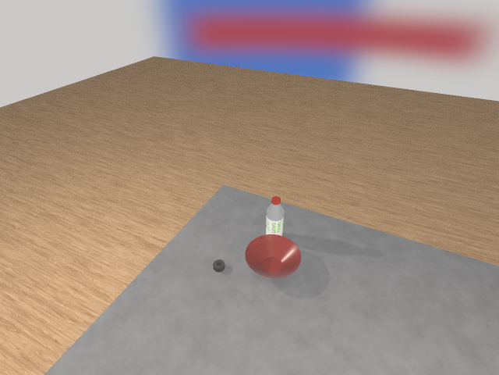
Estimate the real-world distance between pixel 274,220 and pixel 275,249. 0.10 meters
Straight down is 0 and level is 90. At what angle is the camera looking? 53°
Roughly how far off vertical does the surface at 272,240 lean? 46°
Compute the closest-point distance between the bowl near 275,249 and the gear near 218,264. 0.07 meters
